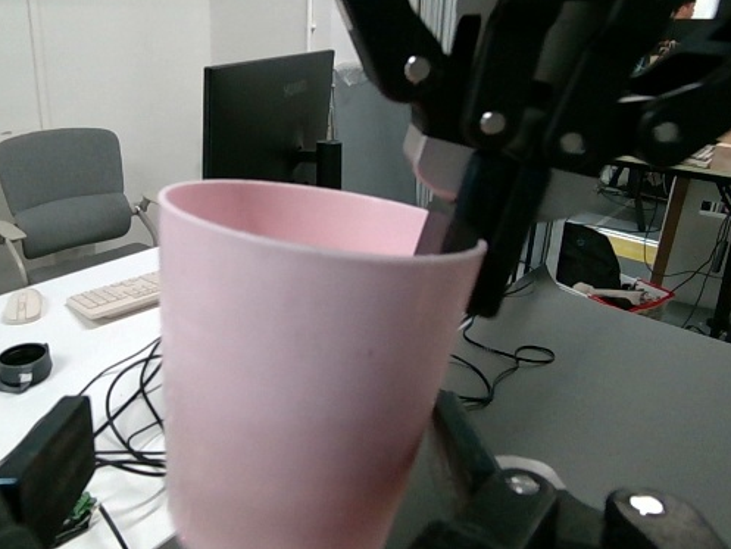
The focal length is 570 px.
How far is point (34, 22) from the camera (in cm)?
207.2
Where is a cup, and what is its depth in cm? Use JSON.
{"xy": [293, 370], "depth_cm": 10.5}
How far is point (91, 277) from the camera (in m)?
1.20
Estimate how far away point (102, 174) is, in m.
2.18
